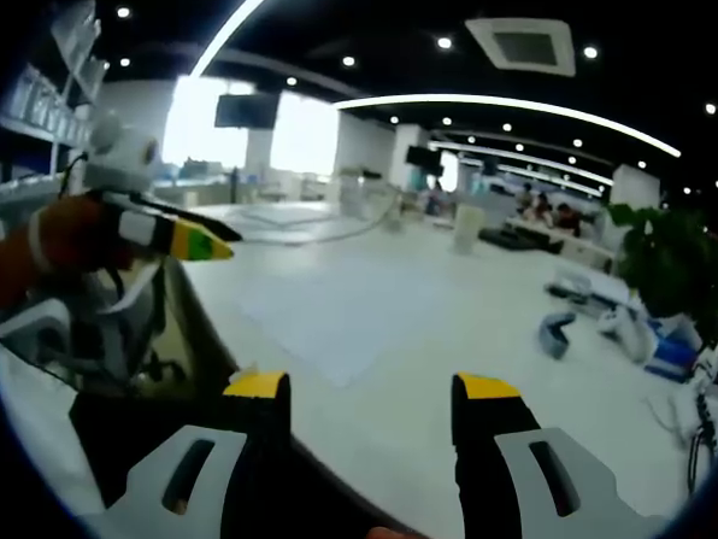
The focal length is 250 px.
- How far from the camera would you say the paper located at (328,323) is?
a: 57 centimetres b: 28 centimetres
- b
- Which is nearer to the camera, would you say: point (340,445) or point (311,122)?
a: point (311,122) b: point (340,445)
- b
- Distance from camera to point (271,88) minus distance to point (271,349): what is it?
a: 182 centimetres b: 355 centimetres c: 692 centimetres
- b
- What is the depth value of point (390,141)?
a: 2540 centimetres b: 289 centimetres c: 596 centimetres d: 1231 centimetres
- c
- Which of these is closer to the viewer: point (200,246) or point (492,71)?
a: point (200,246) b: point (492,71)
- a
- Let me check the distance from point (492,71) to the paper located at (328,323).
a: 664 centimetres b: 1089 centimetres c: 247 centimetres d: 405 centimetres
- d
